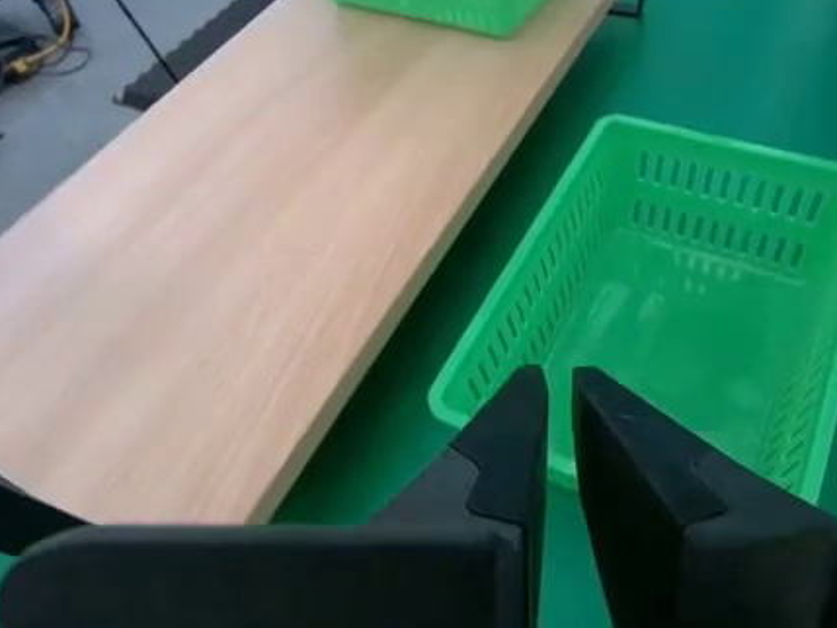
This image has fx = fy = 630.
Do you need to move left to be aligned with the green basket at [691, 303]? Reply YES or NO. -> NO
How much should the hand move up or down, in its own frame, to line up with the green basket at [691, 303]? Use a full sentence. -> For the arm to point straight at the green basket at [691, 303], its up/down shift in the gripper's own frame is 4.6 centimetres down.
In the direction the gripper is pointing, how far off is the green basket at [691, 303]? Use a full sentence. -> Counting only the direction the gripper points, the green basket at [691, 303] is ahead of the jaw tips by 16.4 centimetres.
